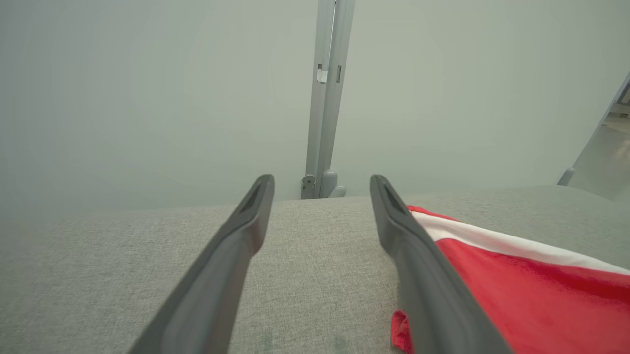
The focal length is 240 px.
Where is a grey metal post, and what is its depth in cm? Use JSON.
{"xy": [328, 98], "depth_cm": 54.2}
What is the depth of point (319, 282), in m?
0.197
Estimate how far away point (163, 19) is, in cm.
39.9
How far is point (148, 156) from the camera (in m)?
0.503
